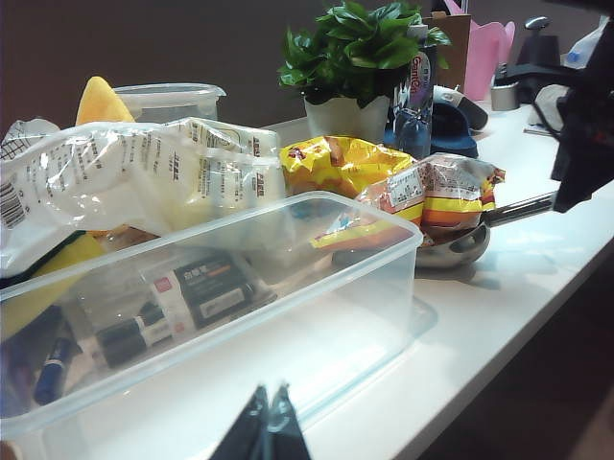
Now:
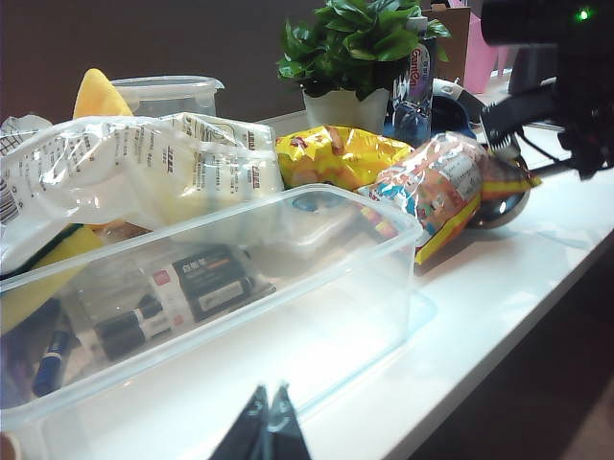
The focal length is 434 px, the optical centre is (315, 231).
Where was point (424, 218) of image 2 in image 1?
[424, 227]
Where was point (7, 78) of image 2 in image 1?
[10, 85]
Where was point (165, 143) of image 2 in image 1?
[171, 150]
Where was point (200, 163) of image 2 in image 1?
[205, 170]
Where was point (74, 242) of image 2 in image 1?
[76, 250]
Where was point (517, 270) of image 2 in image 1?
[518, 278]
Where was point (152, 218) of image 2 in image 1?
[157, 225]
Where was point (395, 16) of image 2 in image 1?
[396, 24]
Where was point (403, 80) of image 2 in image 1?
[403, 88]
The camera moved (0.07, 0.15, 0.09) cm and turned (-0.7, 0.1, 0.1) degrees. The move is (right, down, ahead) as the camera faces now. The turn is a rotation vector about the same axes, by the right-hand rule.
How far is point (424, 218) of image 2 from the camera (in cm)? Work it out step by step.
Same point in image 1: (424, 227)
Lens distortion: small
Without the rotation = (424, 227) rotated by (0.7, -0.1, -0.1) degrees = (423, 222)
Parallax in y = 222 - 218 = 4 px, too small to triangulate
Depth ≈ 41.1 cm
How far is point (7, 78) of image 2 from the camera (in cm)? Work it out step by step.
Same point in image 1: (10, 85)
Lens distortion: small
Without the rotation = (10, 85) rotated by (0.7, -0.1, -0.1) degrees = (7, 79)
Parallax in y = 79 - 78 = 1 px, too small to triangulate
Depth ≈ 61.9 cm
